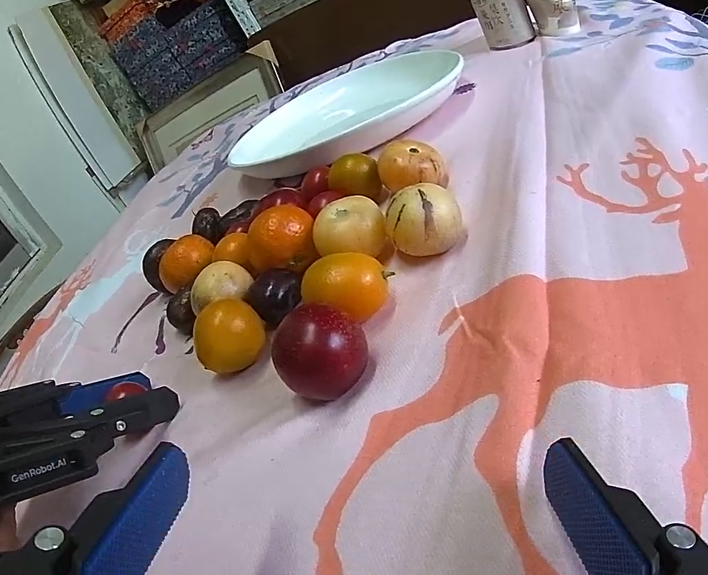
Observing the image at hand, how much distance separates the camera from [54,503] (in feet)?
0.695

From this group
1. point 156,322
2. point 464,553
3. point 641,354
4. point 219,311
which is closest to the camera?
point 464,553

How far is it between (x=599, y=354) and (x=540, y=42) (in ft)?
1.468

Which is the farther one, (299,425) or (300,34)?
(300,34)

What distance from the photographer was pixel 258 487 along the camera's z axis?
0.159 meters

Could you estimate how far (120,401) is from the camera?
19.7 cm

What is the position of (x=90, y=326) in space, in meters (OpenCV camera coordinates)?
(-0.260, 0.034, 0.380)

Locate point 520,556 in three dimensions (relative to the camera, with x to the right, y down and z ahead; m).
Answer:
(0.045, 0.073, 0.098)

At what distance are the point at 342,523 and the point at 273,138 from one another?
1.465 feet

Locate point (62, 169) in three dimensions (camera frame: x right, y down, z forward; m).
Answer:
(-1.036, -0.439, 1.286)

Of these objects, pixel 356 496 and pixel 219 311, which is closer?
pixel 356 496

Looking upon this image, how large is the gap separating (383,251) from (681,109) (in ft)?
0.725

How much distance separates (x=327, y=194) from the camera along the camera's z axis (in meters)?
0.280

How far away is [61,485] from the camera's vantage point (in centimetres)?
13.8

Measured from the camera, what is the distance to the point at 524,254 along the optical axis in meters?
0.186

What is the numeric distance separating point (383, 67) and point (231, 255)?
0.350 meters

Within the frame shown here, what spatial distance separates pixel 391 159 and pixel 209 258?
5.69 inches

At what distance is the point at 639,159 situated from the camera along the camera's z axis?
7.92 inches

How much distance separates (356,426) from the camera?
16.2 centimetres

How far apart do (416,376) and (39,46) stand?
179.1cm

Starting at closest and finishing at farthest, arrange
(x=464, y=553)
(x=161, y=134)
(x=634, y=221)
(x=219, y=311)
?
(x=464, y=553), (x=634, y=221), (x=219, y=311), (x=161, y=134)

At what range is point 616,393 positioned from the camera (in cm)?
12.2
